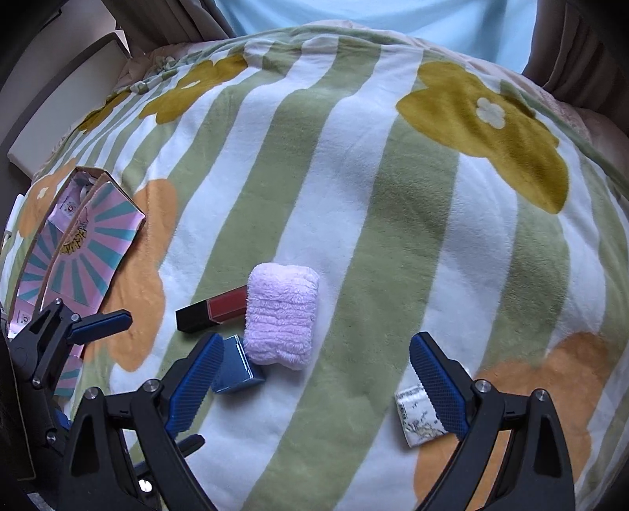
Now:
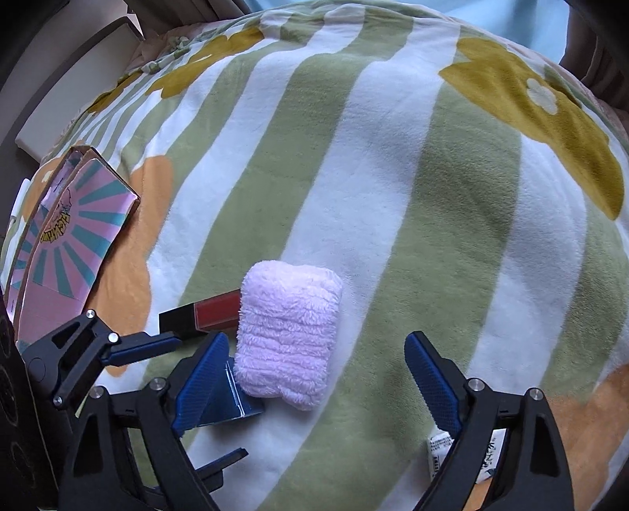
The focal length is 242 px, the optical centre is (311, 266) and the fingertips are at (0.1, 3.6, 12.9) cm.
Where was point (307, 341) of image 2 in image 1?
[296, 315]
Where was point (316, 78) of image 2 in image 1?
[295, 115]
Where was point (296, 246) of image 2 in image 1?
[283, 254]
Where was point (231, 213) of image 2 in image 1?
[231, 229]
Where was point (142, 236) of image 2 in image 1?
[152, 250]
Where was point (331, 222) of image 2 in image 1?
[309, 234]
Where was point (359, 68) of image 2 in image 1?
[330, 106]
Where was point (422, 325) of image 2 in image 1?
[378, 304]
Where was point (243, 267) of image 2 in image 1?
[245, 269]
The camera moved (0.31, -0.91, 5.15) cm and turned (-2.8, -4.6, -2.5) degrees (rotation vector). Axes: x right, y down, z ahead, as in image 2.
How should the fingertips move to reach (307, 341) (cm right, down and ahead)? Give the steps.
In image 1: (296, 315)
Lens distortion: small
Without the rotation = (296, 315) rotated by (2.8, 4.6, 2.5) degrees = (314, 302)
Parallax in y = 302 - 341 = -39 px
Pixels from centre = 302 - 266 = 36 px
Depth = (focal length * move down - pixels from centre * move ahead) / parallax = (242 * (-0.91) - 36 * 5.15) / (-39) = (-220.22 - 185.4) / (-39) = -405.62 / (-39) = 10.4 cm
Right of the camera: about -0.2 cm
Down from the camera: about 3.4 cm
Offset = (right, down, depth) - fingertips = (-0.2, 3.4, 10.4) - (0.1, 3.6, 12.9) = (-0.3, -0.2, -2.5) cm
Would the fingertips close on that exact spot? yes
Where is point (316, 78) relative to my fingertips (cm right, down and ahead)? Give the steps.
In image 1: (295, 115)
Lens distortion: too large to triangulate
Depth: about 16.2 cm
Right of the camera: about 0.4 cm
Down from the camera: about -16.3 cm
Offset = (right, down, depth) - fingertips = (0.4, -16.3, 16.2) - (0.1, 3.6, 12.9) = (0.3, -19.9, 3.3) cm
Would the fingertips close on that exact spot? no
